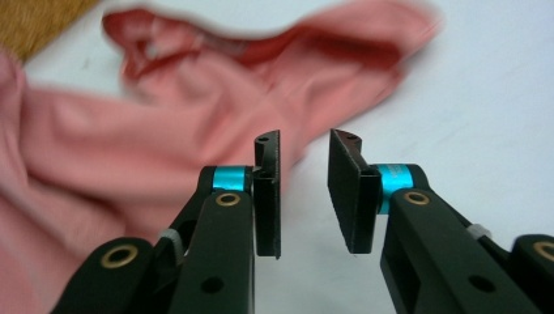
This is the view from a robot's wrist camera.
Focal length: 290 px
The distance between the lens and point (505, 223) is 122mm.
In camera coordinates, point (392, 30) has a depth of 187mm.
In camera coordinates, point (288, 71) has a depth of 201mm.
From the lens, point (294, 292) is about 128mm away.
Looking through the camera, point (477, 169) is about 138mm away.
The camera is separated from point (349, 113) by 176mm.
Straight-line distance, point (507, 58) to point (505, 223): 108mm.
